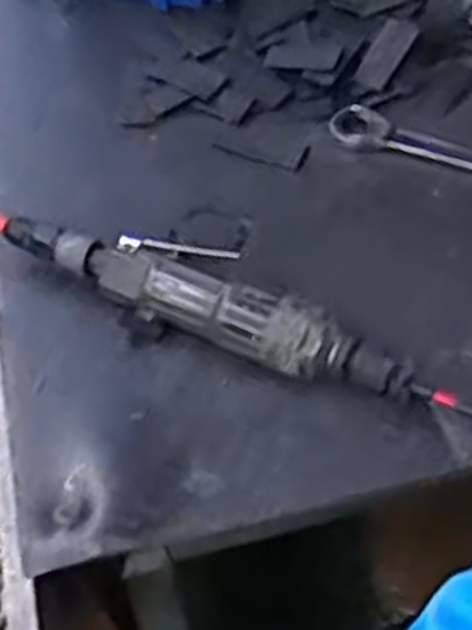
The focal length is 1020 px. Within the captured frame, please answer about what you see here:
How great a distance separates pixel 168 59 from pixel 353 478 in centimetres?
37.4

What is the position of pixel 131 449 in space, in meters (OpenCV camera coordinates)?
(-0.058, 0.074, 0.565)

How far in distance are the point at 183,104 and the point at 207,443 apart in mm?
278

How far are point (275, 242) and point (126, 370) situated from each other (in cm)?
13.2

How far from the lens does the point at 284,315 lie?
0.569m

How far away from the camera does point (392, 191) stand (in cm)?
67.6

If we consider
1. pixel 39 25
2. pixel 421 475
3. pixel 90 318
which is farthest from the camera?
pixel 39 25

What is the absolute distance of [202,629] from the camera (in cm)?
109.6

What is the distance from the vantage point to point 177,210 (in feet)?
2.226

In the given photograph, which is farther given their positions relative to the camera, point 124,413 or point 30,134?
point 30,134

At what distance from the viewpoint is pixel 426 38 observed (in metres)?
0.755

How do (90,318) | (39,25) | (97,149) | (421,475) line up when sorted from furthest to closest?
(39,25)
(97,149)
(90,318)
(421,475)

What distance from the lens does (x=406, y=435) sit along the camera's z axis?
55.9cm

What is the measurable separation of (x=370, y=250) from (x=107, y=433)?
0.682 ft

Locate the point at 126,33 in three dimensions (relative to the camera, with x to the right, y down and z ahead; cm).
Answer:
(-8.6, -22.2, 79.6)

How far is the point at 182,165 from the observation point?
2.300 ft

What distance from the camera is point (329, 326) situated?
22.20 inches

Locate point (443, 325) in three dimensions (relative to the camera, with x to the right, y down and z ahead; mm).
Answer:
(125, 6, 609)

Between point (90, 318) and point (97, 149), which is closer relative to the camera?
point (90, 318)

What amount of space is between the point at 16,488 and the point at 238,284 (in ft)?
0.550

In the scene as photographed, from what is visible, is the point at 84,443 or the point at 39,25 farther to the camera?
the point at 39,25

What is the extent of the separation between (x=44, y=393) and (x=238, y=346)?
11.8cm

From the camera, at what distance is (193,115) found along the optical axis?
28.75 inches
